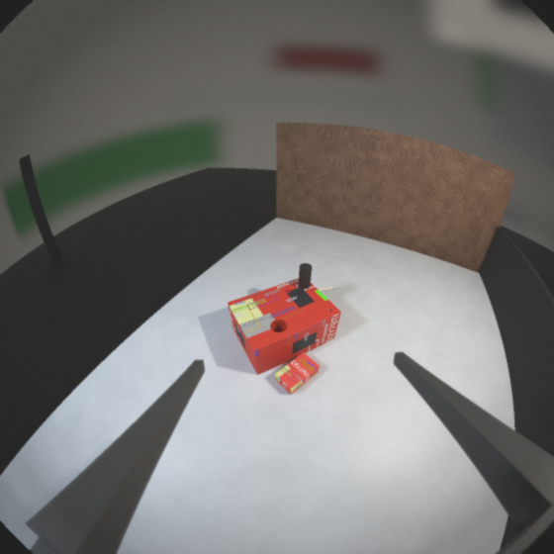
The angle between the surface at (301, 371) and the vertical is 89 deg.
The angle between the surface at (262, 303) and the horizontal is 0 deg.
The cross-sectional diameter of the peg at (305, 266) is 2.2 centimetres.
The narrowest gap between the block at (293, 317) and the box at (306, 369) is 0.8 centimetres.
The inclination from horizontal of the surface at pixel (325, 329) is 90 deg.
